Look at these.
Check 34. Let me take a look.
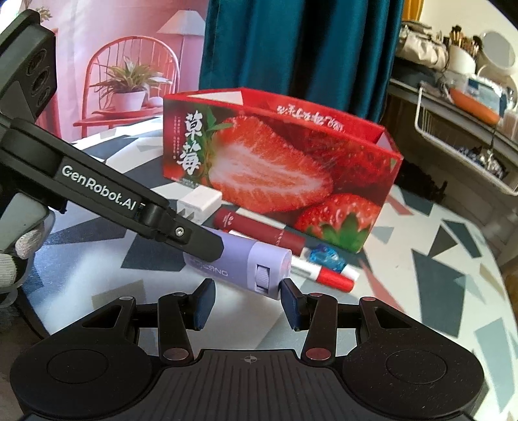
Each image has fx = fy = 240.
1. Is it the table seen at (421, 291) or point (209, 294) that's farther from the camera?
the table seen at (421, 291)
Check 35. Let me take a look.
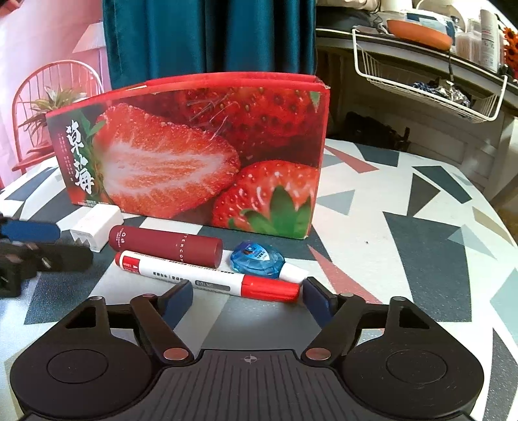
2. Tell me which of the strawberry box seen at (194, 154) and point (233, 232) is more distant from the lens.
point (233, 232)
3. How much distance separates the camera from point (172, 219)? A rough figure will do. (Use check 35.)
around 232 millimetres
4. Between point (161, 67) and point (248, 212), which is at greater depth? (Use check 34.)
point (161, 67)
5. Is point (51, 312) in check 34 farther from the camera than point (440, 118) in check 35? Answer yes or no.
no
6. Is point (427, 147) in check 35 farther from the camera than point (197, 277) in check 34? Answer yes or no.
yes
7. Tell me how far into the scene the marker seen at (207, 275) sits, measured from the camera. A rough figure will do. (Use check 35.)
around 162 millimetres
